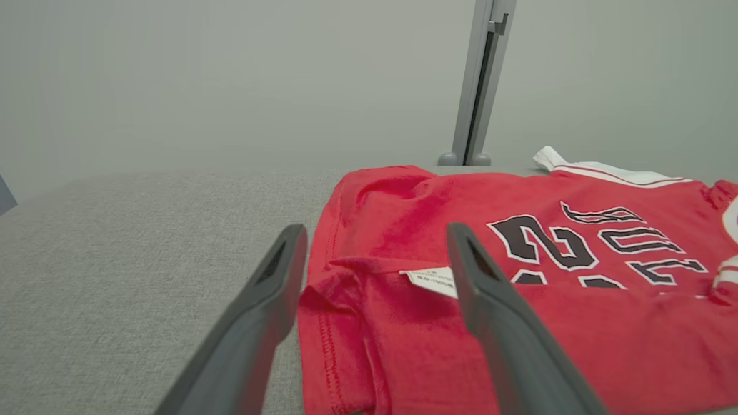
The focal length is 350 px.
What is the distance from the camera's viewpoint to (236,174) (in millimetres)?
378

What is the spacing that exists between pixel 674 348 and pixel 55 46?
892mm

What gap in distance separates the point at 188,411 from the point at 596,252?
0.27 meters

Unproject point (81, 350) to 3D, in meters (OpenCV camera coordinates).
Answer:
(-0.158, 0.079, 0.192)

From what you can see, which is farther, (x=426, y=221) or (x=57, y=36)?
(x=57, y=36)

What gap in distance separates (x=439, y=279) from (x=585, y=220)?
0.19 meters

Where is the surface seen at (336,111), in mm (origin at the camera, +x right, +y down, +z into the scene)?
(-62, -186, 677)

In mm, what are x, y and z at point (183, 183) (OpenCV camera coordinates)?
(-189, -25, 364)

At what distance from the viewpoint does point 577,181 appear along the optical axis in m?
0.33

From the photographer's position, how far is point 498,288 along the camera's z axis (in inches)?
3.09

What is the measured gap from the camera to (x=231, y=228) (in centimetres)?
28.6

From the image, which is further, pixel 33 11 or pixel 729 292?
pixel 33 11

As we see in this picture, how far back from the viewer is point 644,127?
0.70 m

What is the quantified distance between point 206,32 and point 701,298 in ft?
2.36

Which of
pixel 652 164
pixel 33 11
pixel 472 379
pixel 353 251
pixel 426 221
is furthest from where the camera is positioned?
pixel 652 164

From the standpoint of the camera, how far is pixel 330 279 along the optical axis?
18.7cm

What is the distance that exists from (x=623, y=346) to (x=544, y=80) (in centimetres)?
61.3

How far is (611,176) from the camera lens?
35.2 centimetres

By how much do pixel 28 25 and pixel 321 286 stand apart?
2.487 ft

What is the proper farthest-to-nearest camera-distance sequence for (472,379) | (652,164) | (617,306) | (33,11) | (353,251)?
(652,164), (33,11), (353,251), (617,306), (472,379)

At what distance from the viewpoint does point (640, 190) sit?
0.33 metres

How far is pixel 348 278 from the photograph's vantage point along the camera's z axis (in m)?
0.19

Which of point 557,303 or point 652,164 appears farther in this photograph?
point 652,164
